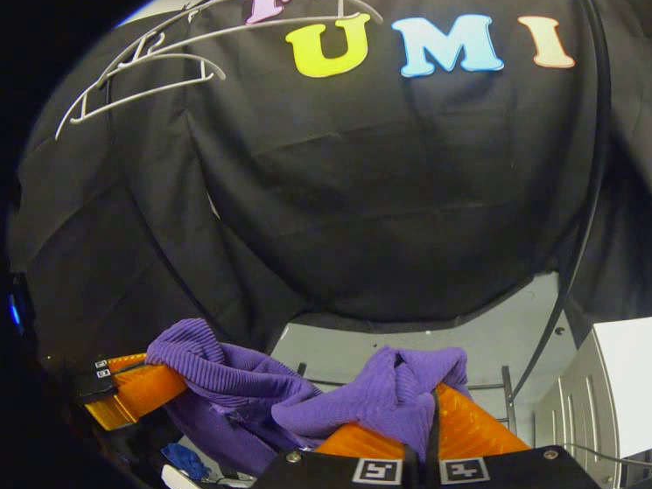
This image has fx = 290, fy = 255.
From the camera, how far is pixel [532, 422]? 587 millimetres.
For this image, is the camera closer to pixel [616, 394] or not, when compared with pixel [522, 61]? (yes/no) Yes.
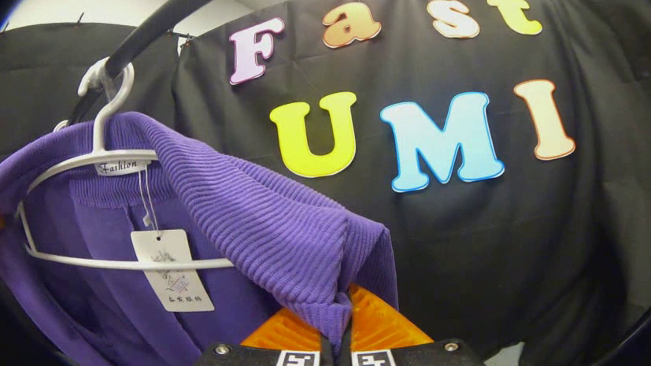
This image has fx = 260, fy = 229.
From the camera, how far is pixel [166, 93]? 1047 millimetres.
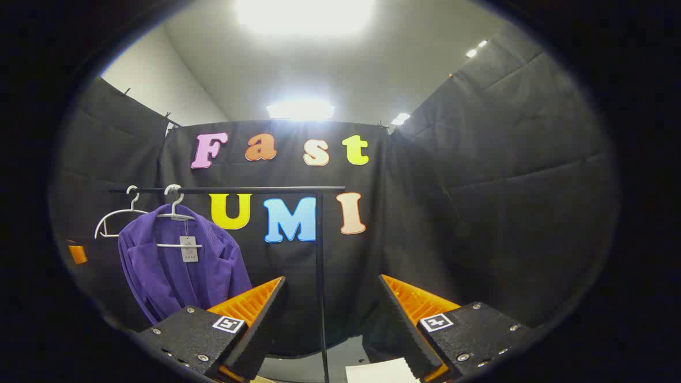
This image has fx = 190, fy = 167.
From the camera, how far is pixel [388, 240]? 1135 millimetres.
